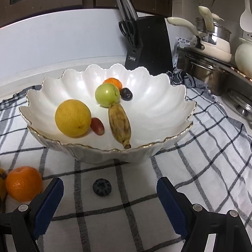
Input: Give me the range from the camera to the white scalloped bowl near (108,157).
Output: 5.3 inches
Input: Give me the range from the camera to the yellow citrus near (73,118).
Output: 7.1 inches
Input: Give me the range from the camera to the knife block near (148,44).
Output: 14.8 inches
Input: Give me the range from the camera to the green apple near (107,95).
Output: 10.2 inches
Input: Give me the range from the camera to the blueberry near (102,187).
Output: 5.7 inches
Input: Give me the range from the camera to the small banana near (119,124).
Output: 8.0 inches
